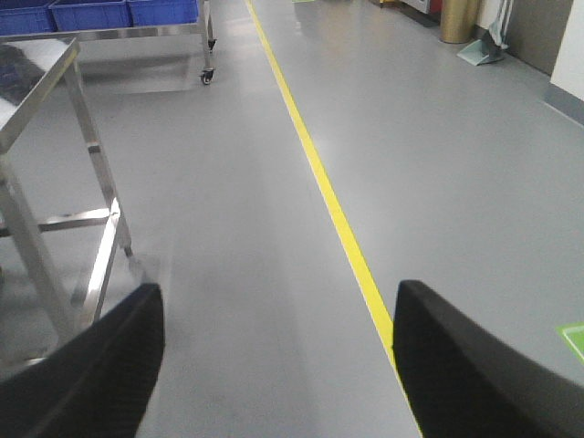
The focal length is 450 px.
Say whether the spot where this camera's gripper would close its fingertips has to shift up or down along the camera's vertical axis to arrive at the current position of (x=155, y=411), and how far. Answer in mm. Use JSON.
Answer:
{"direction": "down", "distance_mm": 512}

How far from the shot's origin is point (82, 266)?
5.317 ft

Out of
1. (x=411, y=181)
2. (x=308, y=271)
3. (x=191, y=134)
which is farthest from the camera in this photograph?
(x=191, y=134)

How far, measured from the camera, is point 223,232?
175.4 centimetres

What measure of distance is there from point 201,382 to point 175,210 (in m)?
0.831

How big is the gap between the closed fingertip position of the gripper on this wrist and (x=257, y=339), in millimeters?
1270

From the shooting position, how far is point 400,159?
216.1cm

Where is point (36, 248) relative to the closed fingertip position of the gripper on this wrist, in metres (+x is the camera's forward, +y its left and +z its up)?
(0.790, 0.491, -0.069)

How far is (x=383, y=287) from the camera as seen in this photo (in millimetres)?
1477

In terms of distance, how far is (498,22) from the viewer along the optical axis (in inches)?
127.63

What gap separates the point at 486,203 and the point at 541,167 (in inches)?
17.14

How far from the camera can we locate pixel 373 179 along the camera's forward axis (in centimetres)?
202.1

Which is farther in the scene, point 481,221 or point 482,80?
point 482,80

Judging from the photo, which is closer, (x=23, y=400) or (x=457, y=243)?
(x=23, y=400)

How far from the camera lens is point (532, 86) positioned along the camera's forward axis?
283.4cm

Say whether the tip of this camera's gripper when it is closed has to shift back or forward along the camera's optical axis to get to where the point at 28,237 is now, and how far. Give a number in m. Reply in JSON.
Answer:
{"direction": "forward", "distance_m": 0.772}

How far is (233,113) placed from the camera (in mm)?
2676

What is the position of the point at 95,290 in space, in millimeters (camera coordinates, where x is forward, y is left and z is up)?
(1266, 518, -255)

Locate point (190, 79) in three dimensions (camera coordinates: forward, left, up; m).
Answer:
(3.168, 0.637, 0.838)

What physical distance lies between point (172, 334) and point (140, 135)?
1.417 meters

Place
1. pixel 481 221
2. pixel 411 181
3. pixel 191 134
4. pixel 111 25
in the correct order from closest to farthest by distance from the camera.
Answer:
pixel 481 221 → pixel 411 181 → pixel 191 134 → pixel 111 25

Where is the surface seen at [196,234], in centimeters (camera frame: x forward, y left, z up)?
(174.3, 32.7, -13.8)

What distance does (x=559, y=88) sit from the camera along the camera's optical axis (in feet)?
8.206

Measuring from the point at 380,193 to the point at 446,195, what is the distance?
27.2 cm

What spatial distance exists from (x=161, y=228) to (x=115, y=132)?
0.977 metres

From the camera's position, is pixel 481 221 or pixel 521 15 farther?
pixel 521 15

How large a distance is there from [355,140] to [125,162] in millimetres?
1163
